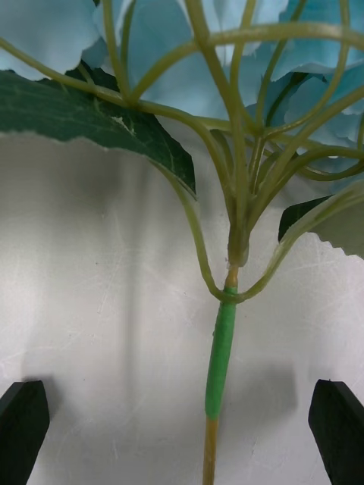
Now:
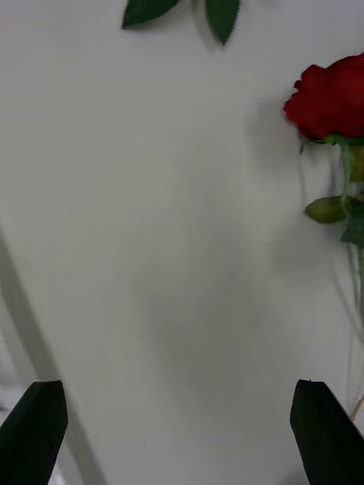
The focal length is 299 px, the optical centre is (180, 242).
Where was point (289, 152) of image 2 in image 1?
out of view
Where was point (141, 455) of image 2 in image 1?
out of view
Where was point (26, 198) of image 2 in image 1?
out of view
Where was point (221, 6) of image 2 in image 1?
out of view
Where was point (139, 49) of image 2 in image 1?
out of view
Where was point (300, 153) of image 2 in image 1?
out of view
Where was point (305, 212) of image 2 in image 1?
out of view
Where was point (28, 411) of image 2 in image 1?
on the gripper
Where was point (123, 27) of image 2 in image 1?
out of view
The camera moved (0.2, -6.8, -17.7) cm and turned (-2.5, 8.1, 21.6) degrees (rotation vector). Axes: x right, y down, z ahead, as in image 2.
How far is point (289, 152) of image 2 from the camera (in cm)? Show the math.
In image 1: out of view, so can't triangulate
Estimated depth: about 30.0 cm
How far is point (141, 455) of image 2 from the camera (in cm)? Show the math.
In image 1: out of view, so can't triangulate
Estimated depth: about 28.5 cm
